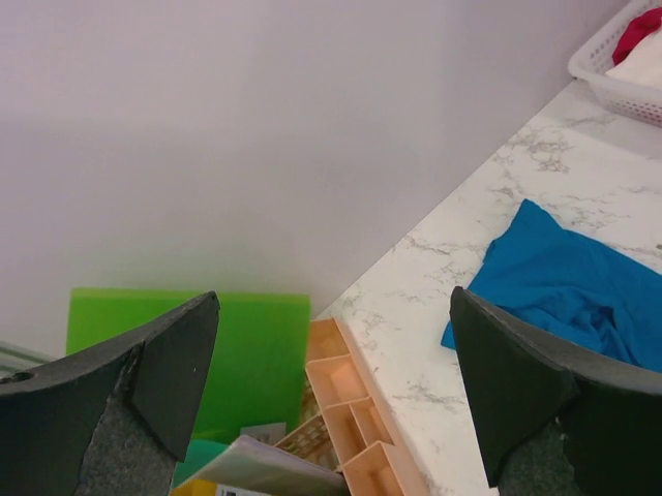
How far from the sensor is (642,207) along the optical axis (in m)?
0.557

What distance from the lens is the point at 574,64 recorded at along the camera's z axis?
61.4 centimetres

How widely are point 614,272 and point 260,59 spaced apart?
52.0 centimetres

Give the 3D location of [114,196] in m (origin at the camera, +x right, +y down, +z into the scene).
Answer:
(-0.273, -0.065, 0.494)

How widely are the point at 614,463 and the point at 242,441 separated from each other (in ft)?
1.237

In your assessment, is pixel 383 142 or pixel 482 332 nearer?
pixel 482 332

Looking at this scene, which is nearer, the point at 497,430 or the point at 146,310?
the point at 497,430

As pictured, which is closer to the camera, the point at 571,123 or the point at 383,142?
the point at 383,142

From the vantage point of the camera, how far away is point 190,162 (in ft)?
1.681

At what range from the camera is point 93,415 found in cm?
7.3

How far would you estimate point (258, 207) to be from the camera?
0.592 metres

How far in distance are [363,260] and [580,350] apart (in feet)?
2.186

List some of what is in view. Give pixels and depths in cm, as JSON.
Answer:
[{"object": "blue t-shirt", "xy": [579, 289], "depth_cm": 51.5}]

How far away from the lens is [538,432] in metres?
0.085

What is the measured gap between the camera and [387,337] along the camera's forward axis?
0.677 meters

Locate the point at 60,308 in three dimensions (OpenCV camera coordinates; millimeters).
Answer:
(-373, 79, 541)

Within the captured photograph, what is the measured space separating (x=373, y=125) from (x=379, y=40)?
115mm

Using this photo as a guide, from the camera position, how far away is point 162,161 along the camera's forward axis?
0.496m
